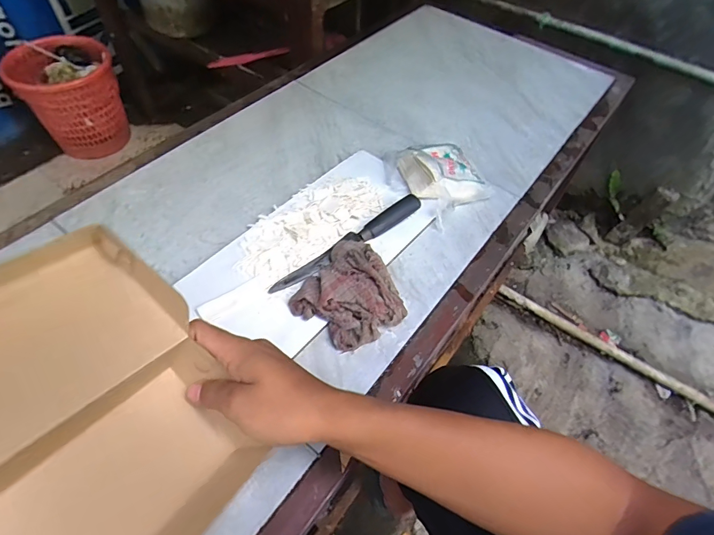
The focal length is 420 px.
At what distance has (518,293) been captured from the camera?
1.35m

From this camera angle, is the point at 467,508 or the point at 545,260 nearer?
the point at 467,508

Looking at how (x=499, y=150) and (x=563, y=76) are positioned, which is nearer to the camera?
(x=499, y=150)

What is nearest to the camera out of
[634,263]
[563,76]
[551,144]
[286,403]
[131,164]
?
[286,403]

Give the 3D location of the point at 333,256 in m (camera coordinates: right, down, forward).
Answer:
(-0.031, -0.015, 0.557)

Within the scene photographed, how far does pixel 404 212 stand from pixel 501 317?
76.8 cm

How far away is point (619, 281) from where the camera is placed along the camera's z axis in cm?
132.2

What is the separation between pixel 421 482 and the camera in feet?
1.09

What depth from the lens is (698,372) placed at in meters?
1.22

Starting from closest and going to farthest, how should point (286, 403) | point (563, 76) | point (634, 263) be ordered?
point (286, 403) < point (563, 76) < point (634, 263)

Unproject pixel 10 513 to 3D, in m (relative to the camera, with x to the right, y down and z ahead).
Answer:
(-0.222, 0.158, 0.271)

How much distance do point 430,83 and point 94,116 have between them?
115.5 cm

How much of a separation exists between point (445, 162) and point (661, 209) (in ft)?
3.21

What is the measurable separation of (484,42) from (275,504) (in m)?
0.97

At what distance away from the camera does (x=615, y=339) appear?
4.147 ft

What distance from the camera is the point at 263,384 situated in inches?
12.27

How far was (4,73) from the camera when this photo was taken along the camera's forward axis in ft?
4.27

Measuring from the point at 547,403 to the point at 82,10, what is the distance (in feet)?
6.51

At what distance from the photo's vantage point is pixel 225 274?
0.54m

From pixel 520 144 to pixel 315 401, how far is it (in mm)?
628

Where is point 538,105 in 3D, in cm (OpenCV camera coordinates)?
(35.5, -31.8, 82.7)

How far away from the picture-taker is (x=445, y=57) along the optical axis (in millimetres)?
893

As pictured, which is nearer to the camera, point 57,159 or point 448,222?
point 448,222
